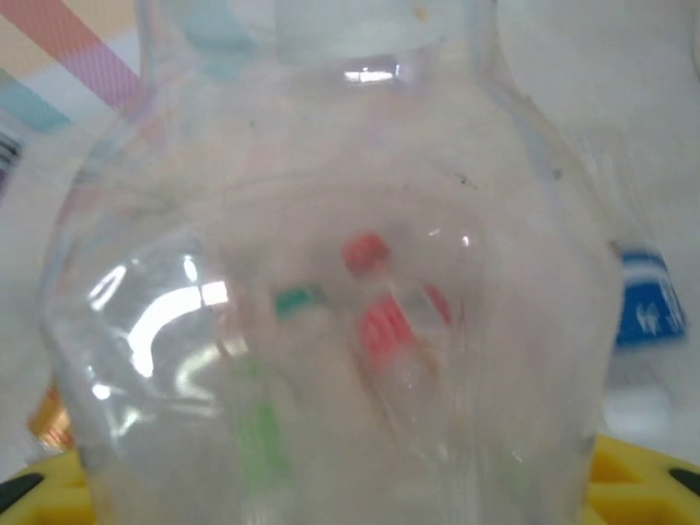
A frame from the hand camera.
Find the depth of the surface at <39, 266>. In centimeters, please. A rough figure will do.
53 centimeters
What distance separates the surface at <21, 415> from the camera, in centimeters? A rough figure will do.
43 centimeters
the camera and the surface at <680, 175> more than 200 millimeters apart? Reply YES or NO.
YES
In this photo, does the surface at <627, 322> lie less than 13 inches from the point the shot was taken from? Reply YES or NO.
YES
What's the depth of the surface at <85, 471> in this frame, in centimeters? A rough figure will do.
6 centimeters
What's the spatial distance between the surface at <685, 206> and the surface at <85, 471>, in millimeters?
329 millimeters
